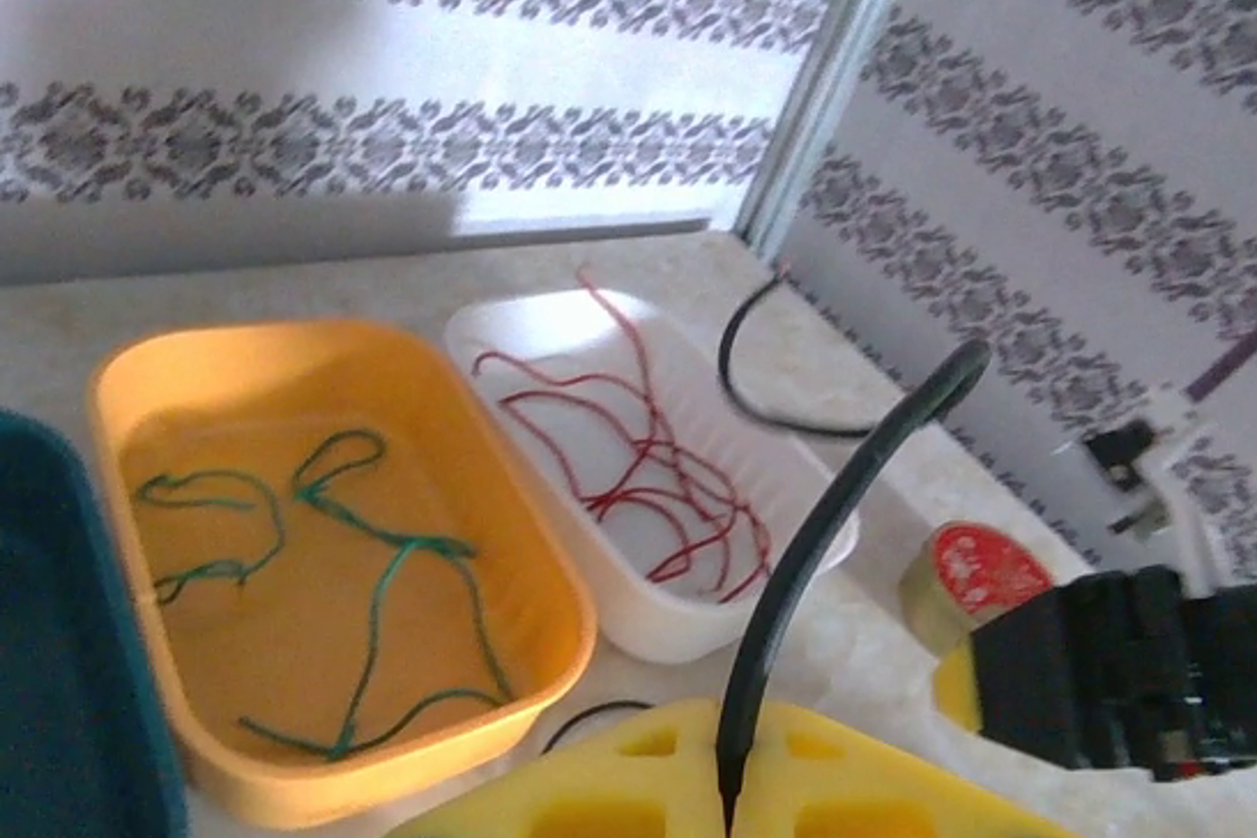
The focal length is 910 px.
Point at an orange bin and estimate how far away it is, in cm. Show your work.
Pixel: (268, 652)
Edges: (136, 613), (522, 484)
Size in the image = √((522 - 136)² + (613 - 484)²) = 407 px
Real size ≈ 16.5 cm
Distance = focal length · real size / size in the image = 910 · 16.5 / 407 = 36.9 cm
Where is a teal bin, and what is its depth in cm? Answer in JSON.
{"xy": [88, 770], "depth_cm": 33.1}
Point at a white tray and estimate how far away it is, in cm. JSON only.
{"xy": [668, 625], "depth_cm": 42.7}
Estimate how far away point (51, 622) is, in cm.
36.5
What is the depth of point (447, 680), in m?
0.41
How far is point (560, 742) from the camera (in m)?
0.41
